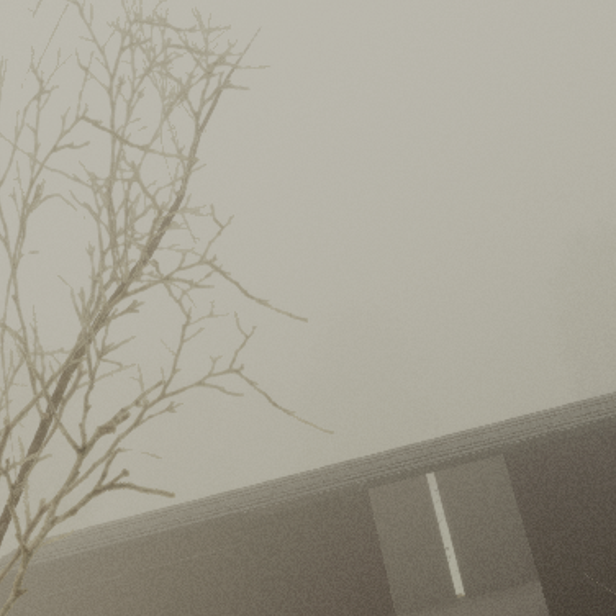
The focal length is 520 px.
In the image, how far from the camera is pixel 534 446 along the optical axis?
33.4ft

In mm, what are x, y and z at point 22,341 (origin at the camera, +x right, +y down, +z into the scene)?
(-1958, 209, 4022)

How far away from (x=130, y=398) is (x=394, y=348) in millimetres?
29987

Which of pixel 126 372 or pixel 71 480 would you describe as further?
pixel 126 372

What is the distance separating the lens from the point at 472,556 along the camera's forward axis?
43.2ft

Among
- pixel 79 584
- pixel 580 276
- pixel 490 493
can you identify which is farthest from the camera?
pixel 580 276

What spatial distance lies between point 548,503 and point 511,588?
4.02m

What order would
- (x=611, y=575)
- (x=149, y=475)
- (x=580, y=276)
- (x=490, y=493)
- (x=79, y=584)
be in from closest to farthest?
(x=611, y=575) → (x=79, y=584) → (x=490, y=493) → (x=580, y=276) → (x=149, y=475)

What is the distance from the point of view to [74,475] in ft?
13.3

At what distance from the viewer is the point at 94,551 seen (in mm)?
11336

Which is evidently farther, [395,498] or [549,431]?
[395,498]

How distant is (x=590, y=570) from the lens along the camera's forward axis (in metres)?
9.67

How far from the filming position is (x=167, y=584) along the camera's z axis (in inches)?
434

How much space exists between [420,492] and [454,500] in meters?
0.88

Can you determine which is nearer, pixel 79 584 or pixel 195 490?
pixel 79 584

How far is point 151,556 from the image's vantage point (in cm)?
1117

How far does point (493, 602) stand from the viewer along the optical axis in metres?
12.3

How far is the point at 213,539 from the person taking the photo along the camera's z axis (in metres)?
11.0
